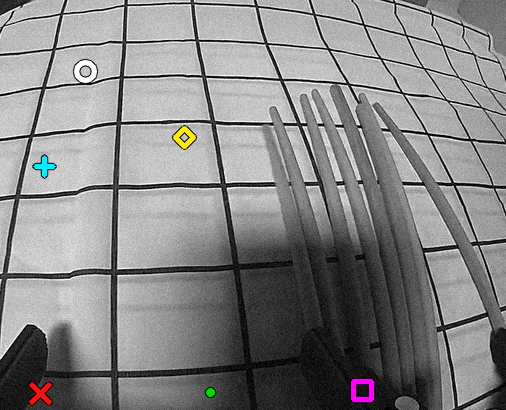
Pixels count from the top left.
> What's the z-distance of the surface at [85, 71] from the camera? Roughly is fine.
The camera is 187 millimetres from the surface at [85, 71].
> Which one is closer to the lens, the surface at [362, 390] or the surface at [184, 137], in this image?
The surface at [362, 390], I think.
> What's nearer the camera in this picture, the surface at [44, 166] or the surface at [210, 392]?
The closer one is the surface at [210, 392].
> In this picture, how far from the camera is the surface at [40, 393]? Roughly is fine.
Approximately 95 millimetres.
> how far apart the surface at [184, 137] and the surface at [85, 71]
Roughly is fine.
They're about 82 millimetres apart.
